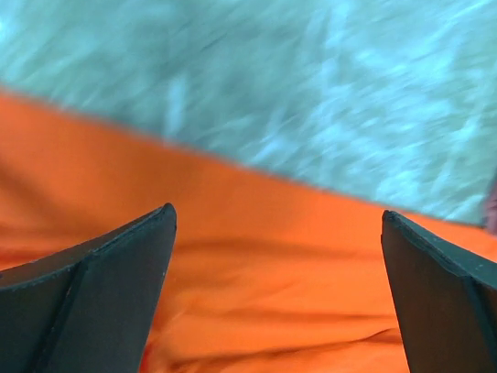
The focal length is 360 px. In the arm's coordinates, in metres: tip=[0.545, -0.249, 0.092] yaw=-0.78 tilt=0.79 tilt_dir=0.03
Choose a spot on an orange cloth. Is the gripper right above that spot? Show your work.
Orange cloth: at (275, 303)
Going straight down, the gripper lands at: (210, 169)
Gap right in the picture ≈ 0.040 m
Gap up in the picture ≈ -0.108 m
Picture right, in the arm's axes = (cos(yaw), sin(yaw)) = (cos(-0.78), sin(-0.78)) = (0.711, -0.703)
Picture up, in the arm's axes = (-sin(yaw), cos(yaw)) = (0.703, 0.711)
Move = gap right · picture right + gap up · picture up = 0.040 · (0.711, -0.703) + (-0.108) · (0.703, 0.711) = (-0.047, -0.105) m
New position = tip + move = (0.545, -0.249) + (-0.047, -0.105) = (0.498, -0.354) m
Distance to move = √((-0.047)² + (-0.105)²) = 0.115 m
Lined up (within 0.02 m)? 0.115 ≥ 0.02, so no
